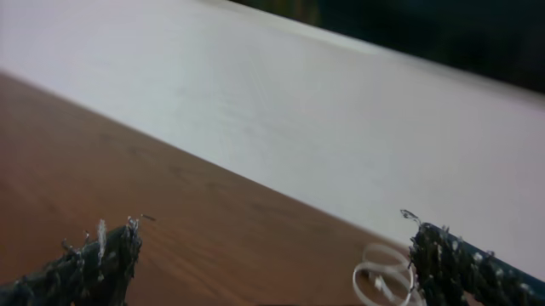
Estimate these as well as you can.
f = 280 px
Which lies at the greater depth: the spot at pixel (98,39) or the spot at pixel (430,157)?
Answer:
spot at pixel (98,39)
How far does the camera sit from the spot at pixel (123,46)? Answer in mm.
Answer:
700
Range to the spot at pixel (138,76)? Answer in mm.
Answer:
707
